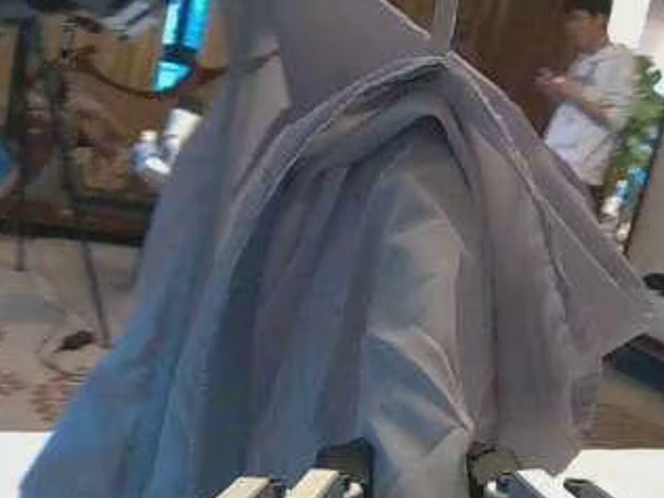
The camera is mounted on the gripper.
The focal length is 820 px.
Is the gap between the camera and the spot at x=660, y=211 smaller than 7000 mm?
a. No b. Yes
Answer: b
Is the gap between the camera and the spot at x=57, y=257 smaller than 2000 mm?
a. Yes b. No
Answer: b
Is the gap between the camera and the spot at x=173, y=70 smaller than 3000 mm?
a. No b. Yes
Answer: a
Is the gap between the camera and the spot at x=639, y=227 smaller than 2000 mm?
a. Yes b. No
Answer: b
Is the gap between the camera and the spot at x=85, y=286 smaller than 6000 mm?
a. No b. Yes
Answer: b
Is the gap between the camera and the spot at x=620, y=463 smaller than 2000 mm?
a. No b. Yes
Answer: b
